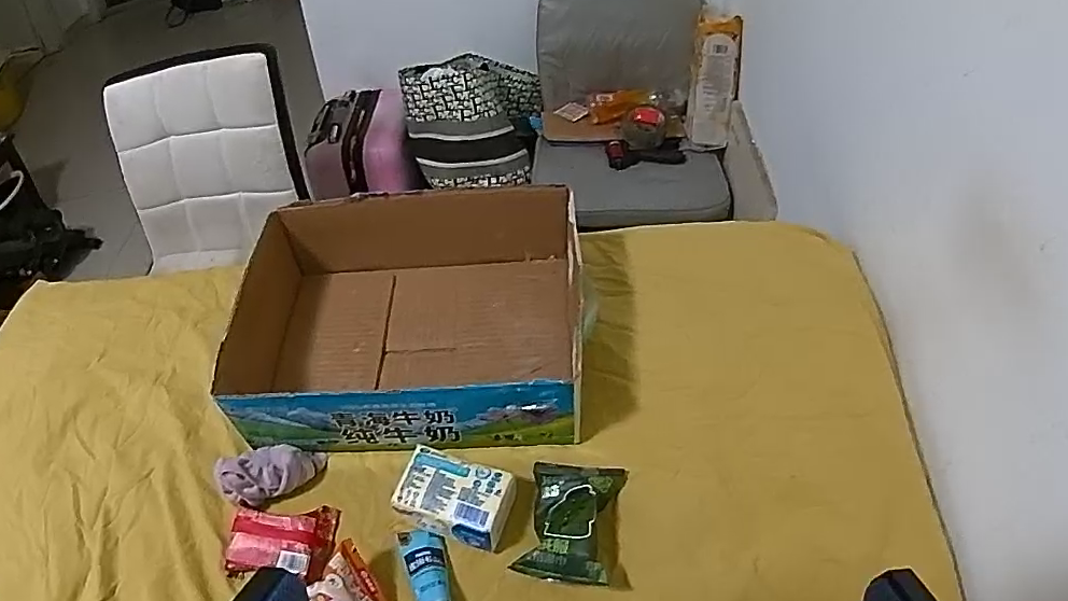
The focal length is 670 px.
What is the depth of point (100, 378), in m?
0.64
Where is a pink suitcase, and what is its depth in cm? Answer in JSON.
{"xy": [359, 143], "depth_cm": 128.1}
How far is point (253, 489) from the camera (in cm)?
54.1
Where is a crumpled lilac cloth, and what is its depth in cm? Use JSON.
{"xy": [267, 477], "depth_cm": 54.3}
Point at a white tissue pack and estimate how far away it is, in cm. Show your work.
Position in the image: (455, 497)
Opposite edges: (401, 477), (508, 516)
Span in the image = √((508 - 401)² + (516 - 477)²) = 114 px
Actual span ≈ 9.6 cm
Distance from the camera = focal length · actual span / span in the image = 670 · 9.6 / 114 = 56.4 cm
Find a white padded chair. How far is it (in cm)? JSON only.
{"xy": [204, 153], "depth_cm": 101.9}
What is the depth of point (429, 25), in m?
1.32
